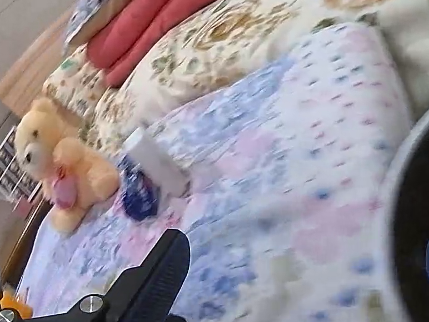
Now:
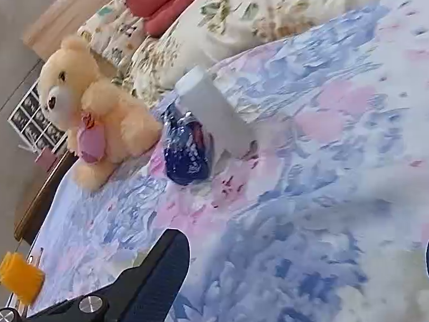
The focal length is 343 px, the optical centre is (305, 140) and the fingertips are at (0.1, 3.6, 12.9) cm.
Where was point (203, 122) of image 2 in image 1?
[148, 171]
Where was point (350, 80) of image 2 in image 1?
[258, 128]
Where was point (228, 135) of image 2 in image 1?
[169, 179]
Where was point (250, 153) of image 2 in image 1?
[186, 192]
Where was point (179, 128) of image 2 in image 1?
[132, 176]
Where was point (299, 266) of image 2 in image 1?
[215, 272]
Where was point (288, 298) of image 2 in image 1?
[207, 295]
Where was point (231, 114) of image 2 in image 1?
[169, 163]
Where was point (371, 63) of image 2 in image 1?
[274, 112]
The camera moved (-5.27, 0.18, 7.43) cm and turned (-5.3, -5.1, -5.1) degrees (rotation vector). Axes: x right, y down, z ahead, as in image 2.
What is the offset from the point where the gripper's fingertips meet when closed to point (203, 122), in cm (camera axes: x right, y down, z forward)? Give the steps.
Same point in image 1: (148, 171)
Lens distortion: too large to triangulate
Depth ~ 26.9 cm
Right of the camera ~ -8.3 cm
Down from the camera ~ -1.5 cm
From the fingertips = (right, down, depth) - fingertips = (-8.3, -1.5, 26.9) - (0.1, 3.6, 12.9) = (-8.4, -5.1, 14.0) cm
Is that point where the fingertips would close? no
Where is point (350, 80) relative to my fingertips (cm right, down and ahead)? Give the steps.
Same point in image 1: (258, 128)
Lens distortion: small
Without the rotation = (258, 128) rotated by (5.3, 5.1, 5.1) degrees = (291, 93)
Parallax in x = 291 - 350 = -59 px
Pixels from centre = 291 - 305 = -14 px
Depth = (focal length * move right - pixels from centre * move ahead) / parallax = (343 * (-5.27) - (-14) * 7.43) / (-59) = (-1807.61 - (-104.02)) / (-59) = -1703.59 / (-59) = 28.9 cm
Right of the camera = (x - centre x) * depth / focal length = (350 - 305) * 28.9 / 343 = 3.8 cm
Down from the camera = (y - centre y) * depth / focal length = (80 - 140) * 28.9 / 343 = -5.1 cm
From the fingertips = (right, down, depth) - fingertips = (3.8, -5.1, 28.9) - (0.1, 3.6, 12.9) = (3.7, -8.7, 16.0) cm
Is that point where the fingertips would close? no
